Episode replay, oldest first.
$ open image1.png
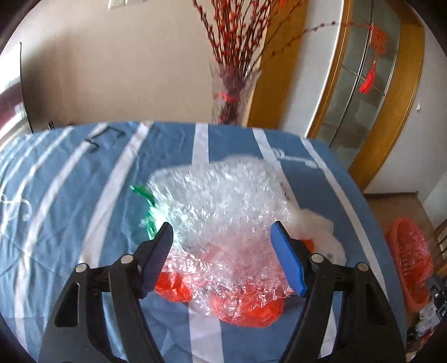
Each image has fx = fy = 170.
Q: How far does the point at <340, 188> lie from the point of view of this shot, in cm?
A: 29.1
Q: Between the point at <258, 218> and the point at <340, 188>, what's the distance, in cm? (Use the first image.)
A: 25.9
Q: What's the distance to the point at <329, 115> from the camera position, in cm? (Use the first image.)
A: 107.7
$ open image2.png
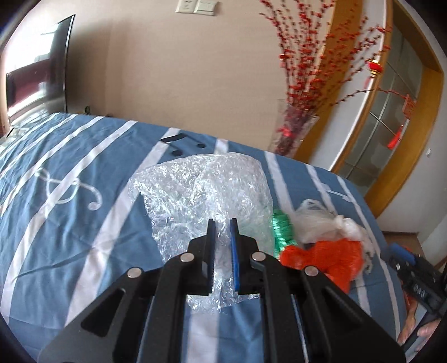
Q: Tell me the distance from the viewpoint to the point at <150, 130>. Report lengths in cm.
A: 40.1
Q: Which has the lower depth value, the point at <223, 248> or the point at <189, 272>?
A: point at <189, 272>
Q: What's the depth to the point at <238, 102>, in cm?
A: 74.2
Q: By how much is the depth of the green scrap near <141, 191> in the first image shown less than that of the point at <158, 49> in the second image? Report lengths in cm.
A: 41.0
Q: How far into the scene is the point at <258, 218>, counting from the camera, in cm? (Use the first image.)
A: 14.1
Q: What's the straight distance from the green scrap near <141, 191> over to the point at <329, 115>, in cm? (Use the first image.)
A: 140.2
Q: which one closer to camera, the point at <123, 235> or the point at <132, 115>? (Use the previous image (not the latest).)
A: point at <123, 235>
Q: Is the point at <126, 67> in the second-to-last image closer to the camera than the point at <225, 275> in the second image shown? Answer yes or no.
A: no
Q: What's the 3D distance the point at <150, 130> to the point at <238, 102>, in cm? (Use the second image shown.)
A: 49.4
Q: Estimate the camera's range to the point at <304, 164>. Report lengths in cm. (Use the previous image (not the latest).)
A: 32.8
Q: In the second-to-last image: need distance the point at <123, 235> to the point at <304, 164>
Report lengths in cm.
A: 34.1
